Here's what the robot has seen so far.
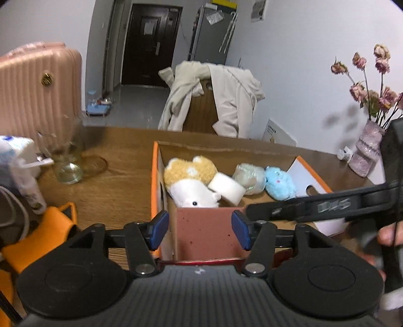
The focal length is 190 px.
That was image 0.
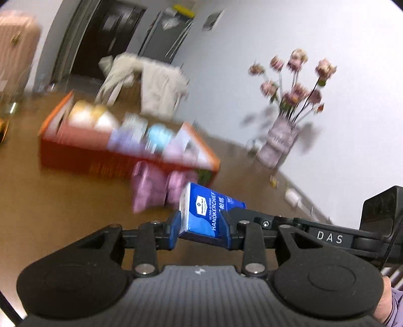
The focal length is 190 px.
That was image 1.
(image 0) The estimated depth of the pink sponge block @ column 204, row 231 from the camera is 211 mm.
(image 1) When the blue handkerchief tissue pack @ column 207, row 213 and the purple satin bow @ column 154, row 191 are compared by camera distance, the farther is the purple satin bow.
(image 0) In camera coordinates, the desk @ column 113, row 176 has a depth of 334 mm.
